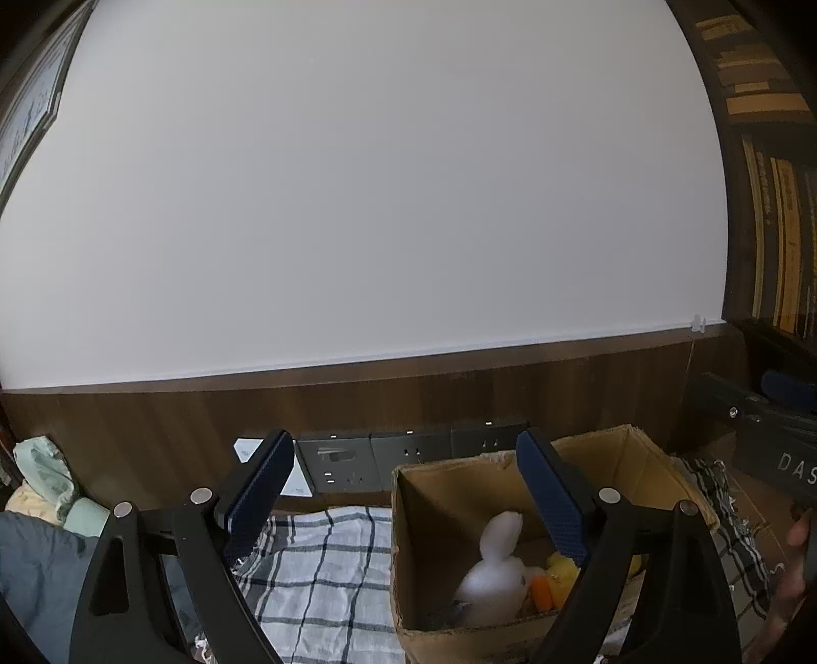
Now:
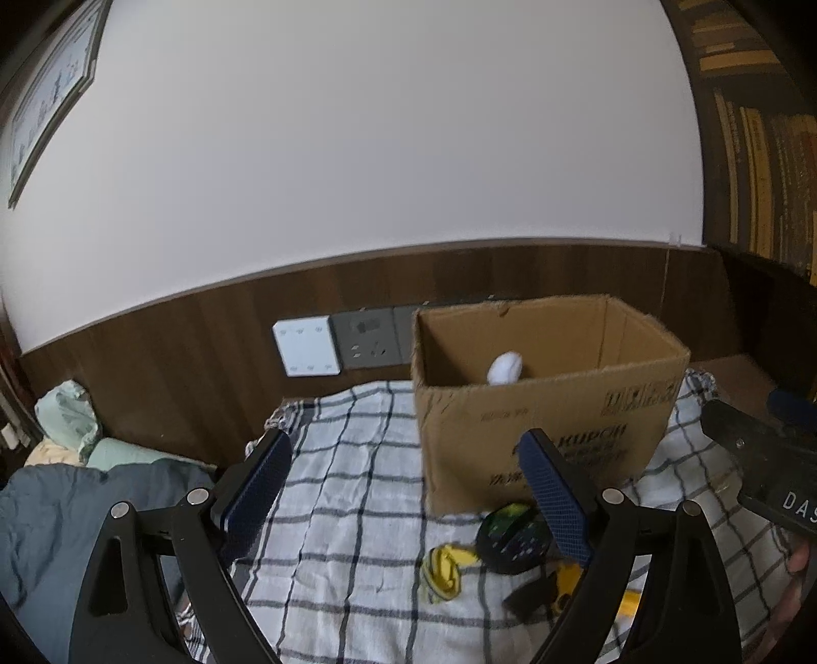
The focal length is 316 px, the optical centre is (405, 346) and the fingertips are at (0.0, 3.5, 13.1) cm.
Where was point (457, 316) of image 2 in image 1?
[448, 472]
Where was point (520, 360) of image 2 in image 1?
[519, 520]
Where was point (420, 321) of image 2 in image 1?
[402, 480]
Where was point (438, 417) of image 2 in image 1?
[422, 647]
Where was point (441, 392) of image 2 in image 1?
[423, 635]
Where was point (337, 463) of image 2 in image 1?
[315, 606]
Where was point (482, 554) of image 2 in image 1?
out of view
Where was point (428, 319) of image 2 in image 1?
[411, 477]
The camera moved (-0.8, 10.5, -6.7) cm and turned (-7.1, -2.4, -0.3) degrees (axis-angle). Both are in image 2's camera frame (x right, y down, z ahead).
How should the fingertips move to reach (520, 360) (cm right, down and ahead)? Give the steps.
Same point in image 1: (519, 520)
Lens distortion: too large to triangulate
Estimated depth ≈ 29.0 cm
Right of the camera ≈ 11.1 cm
Down from the camera ≈ 1.3 cm
Offset = (right, down, depth) − fingertips = (11.1, 1.3, 29.0) − (0.0, 3.5, 13.1) = (11.1, -2.2, 15.9) cm
Between the fingers? no
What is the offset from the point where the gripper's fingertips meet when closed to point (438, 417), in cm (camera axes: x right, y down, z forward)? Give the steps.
Same point in image 1: (422, 647)
Lens distortion: too large to triangulate
Estimated depth ≈ 20.4 cm
Right of the camera = (x − centre x) × depth / focal length = (438 − 405) × 20.4 / 316 = 2.1 cm
Down from the camera = (y − centre y) × depth / focal length = (417 − 346) × 20.4 / 316 = 4.6 cm
Offset = (right, down, depth) − fingertips = (2.1, 4.6, 20.4) − (0.0, 3.5, 13.1) = (2.1, 1.1, 7.3) cm
Between the fingers? no
